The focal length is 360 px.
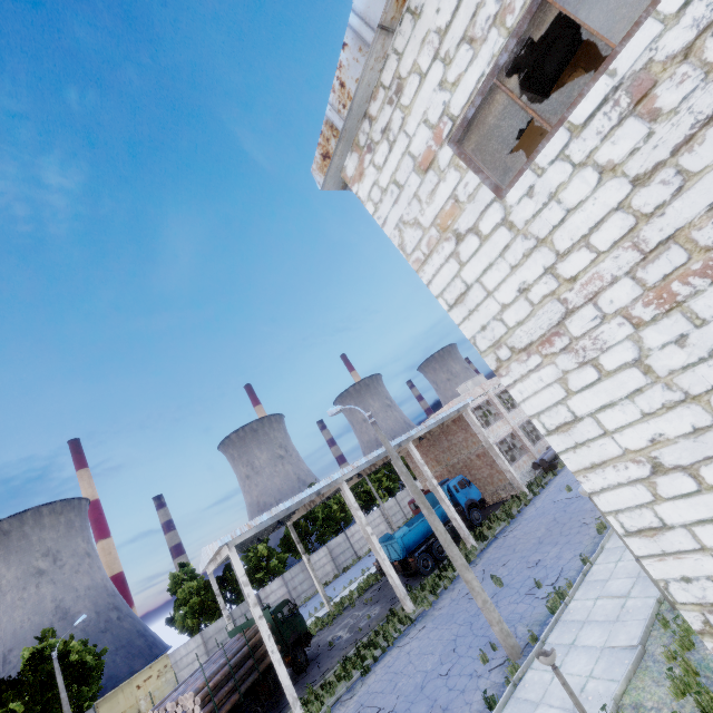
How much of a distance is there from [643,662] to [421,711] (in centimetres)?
696

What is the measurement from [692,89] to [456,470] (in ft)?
110

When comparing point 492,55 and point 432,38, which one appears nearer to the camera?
point 492,55

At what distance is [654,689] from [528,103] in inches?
483

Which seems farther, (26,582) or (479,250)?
(26,582)

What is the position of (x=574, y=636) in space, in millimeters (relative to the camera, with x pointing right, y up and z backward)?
(6405, -8240, -10484)

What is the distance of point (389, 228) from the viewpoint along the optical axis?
214 inches

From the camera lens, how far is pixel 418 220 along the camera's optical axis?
4973mm

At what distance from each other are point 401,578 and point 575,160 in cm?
2935

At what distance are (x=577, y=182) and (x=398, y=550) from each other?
2521cm

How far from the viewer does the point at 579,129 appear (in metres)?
3.31

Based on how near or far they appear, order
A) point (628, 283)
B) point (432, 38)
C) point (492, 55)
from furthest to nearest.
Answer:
point (432, 38) → point (492, 55) → point (628, 283)

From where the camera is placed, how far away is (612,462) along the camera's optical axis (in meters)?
3.86

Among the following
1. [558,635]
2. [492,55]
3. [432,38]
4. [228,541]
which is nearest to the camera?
[492,55]

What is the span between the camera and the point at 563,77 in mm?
7027

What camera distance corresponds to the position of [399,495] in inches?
2032

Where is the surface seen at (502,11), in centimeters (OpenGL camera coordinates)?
(145, 342, -354)

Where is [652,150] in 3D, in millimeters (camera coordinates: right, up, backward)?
(2466, 1714, -2973)

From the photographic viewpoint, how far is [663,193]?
2988 mm

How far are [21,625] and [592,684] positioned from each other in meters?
111

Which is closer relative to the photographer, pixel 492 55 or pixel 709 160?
pixel 709 160

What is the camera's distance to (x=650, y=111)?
2922 mm

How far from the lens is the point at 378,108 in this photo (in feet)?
16.4
